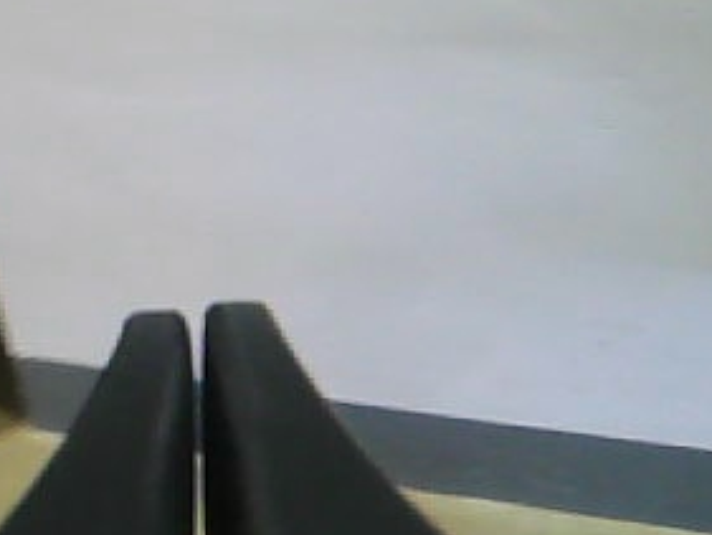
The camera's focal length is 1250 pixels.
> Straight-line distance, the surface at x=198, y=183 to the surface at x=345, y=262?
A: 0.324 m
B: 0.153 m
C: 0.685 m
B
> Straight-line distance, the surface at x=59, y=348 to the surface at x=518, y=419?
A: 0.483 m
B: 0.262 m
A
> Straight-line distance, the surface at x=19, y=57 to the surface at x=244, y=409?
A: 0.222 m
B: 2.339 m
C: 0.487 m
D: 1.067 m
D
